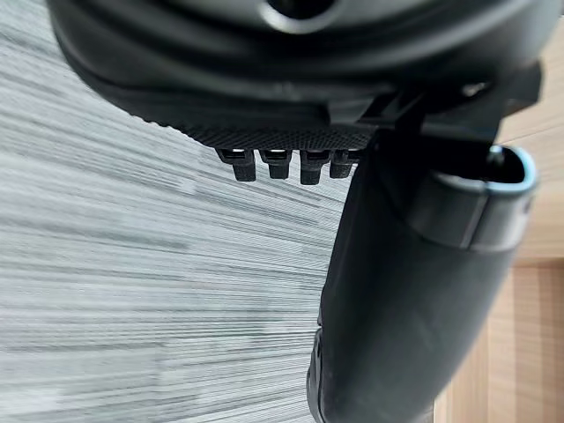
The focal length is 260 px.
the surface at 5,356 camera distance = 397mm
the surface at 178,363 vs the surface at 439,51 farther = the surface at 178,363
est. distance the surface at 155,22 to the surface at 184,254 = 582mm
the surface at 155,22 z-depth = 39mm
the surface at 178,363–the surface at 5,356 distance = 273mm
